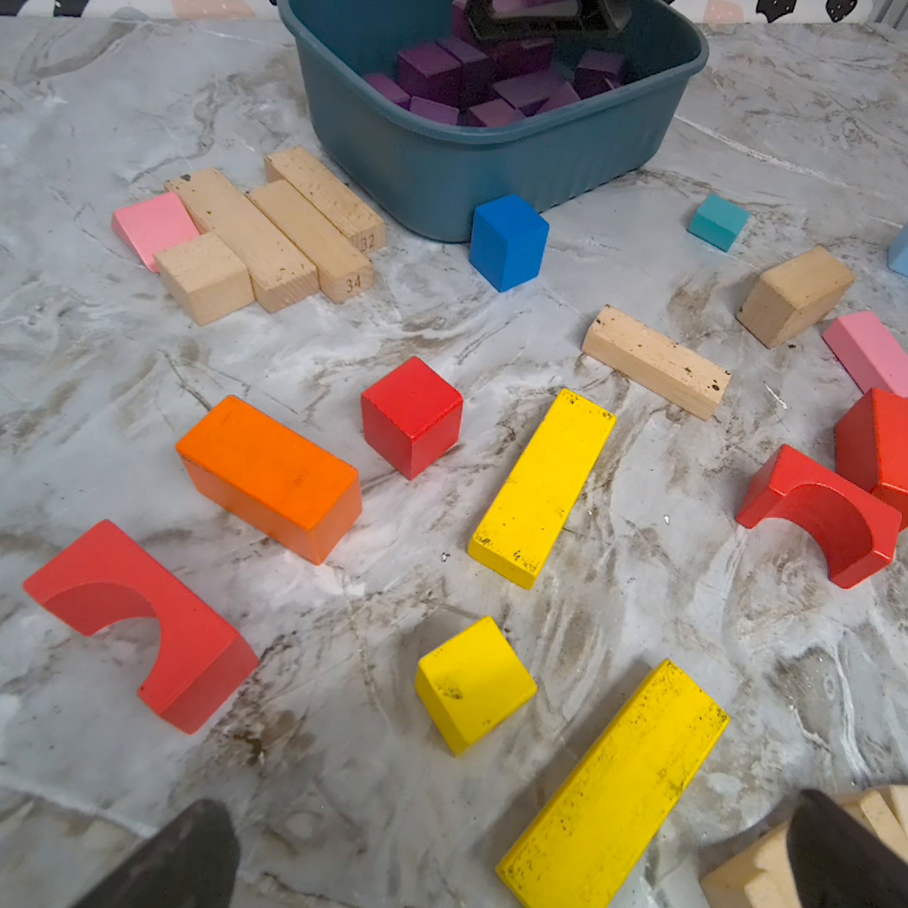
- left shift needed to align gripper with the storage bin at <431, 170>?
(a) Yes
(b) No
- a
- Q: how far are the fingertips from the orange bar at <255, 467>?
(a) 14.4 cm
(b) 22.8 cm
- a
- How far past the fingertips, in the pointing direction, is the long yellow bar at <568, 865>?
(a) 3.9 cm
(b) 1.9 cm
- a
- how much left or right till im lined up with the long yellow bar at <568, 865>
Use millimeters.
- right by 16 mm
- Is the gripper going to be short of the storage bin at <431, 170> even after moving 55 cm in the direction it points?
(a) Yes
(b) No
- b
